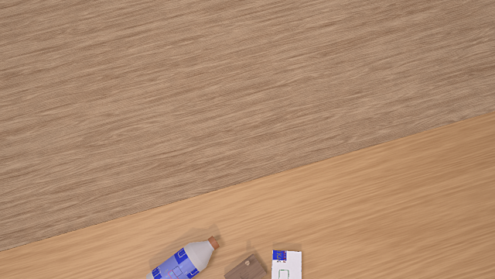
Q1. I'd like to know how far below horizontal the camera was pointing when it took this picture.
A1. 69°

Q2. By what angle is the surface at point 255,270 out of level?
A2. 0°

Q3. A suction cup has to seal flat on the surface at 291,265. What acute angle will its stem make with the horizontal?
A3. 90°

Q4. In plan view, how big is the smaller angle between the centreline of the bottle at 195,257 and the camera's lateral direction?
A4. 37°

